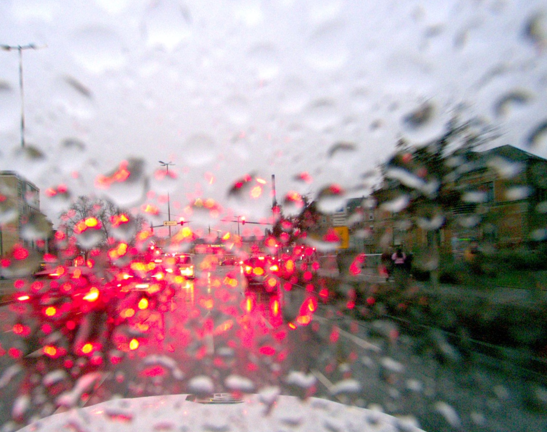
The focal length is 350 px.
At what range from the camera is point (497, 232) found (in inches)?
1829

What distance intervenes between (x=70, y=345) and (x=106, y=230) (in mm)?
32752

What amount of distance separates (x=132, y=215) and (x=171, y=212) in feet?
13.9

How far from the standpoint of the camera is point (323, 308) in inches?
579

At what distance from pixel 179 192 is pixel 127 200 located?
5.81 meters

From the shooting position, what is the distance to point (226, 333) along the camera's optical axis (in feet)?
23.0

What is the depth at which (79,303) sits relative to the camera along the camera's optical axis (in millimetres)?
6166

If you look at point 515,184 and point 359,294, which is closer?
point 359,294

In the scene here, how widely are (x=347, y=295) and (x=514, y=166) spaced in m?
41.4

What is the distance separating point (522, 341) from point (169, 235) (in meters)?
35.3

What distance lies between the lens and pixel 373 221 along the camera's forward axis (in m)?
14.9

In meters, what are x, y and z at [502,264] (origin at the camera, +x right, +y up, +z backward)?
(11.00, -2.47, -19.58)

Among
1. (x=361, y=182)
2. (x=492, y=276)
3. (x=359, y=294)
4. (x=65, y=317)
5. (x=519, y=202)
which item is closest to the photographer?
(x=65, y=317)

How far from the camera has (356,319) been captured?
1444 centimetres

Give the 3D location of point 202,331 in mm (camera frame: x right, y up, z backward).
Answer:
(-1601, -2534, -7465)

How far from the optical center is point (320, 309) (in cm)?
1469

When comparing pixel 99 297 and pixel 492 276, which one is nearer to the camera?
pixel 99 297

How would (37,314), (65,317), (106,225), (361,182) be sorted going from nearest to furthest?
(37,314)
(65,317)
(361,182)
(106,225)

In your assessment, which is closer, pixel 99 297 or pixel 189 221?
pixel 99 297

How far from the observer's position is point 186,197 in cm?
3841

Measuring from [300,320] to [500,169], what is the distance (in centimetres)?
4141

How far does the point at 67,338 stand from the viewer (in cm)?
589

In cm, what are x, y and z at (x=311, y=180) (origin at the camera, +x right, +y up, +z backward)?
(141, 140, -1521)
